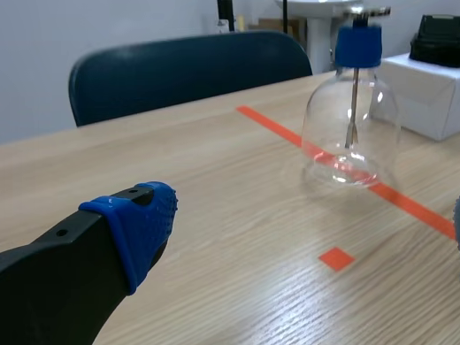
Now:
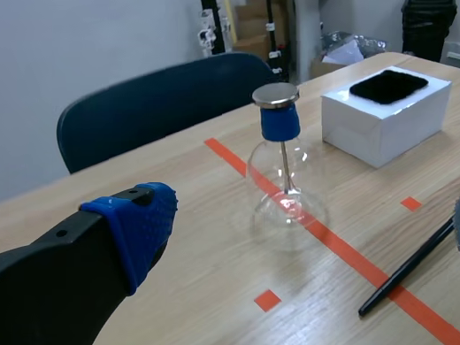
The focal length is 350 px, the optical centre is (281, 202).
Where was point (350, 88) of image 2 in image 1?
[410, 56]
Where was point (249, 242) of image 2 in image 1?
[303, 199]
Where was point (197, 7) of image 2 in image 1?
[214, 17]
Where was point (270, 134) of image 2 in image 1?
[345, 60]
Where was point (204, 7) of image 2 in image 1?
[221, 17]
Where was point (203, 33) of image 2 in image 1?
hidden
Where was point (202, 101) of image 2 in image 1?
[231, 74]
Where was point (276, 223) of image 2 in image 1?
[332, 182]
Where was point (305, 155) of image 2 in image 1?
[381, 95]
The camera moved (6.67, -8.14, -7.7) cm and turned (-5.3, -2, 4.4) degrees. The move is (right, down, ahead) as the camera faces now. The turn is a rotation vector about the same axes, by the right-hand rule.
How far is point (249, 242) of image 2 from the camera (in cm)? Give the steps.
Same point in image 1: (303, 199)
Lens distortion: small
Corrected for the turn = (303, 199) rotated by (5.3, 2, -4.4) degrees = (314, 164)
Shift in y = 164 - 242 = -78 px
Pixels from centre = 164 - 202 = -38 px
Depth = (focal length × move down - pixels from centre × move ahead) / shift = (350 × (-8.14) - (-38) × (-7.7)) / (-78) = (-2849 - 292.6) / (-78) = -3141.6 / (-78) = 40.3 cm
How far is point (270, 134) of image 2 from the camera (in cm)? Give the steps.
Same point in image 1: (345, 60)
Lens distortion: small
Corrected for the turn = (345, 60) rotated by (5.3, 2, -4.4) degrees = (348, 14)
Shift in y = 14 - 134 = -120 px
Pixels from centre = 14 - 202 = -188 px
Depth = (focal length × move down - pixels from centre × move ahead) / shift = (350 × (-8.14) - (-188) × (-7.7)) / (-120) = (-2849 - 1447.6) / (-120) = -4296.6 / (-120) = 35.8 cm
